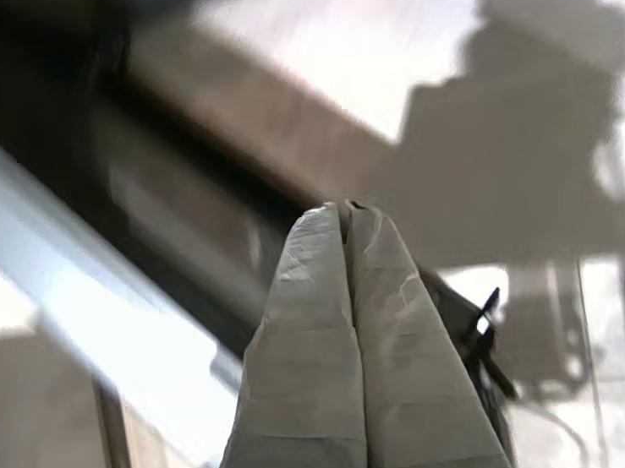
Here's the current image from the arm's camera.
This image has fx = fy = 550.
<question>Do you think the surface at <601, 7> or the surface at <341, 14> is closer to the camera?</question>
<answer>surface at <601, 7></answer>
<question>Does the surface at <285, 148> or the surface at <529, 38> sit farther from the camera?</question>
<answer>surface at <285, 148></answer>
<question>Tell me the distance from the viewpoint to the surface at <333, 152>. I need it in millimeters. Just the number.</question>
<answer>408</answer>
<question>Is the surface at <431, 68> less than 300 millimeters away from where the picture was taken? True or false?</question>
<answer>False</answer>
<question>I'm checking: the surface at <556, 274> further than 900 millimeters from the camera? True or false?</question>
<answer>False</answer>
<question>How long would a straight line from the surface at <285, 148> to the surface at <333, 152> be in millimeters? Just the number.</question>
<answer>39</answer>
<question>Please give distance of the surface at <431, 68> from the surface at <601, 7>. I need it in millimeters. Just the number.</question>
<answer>105</answer>
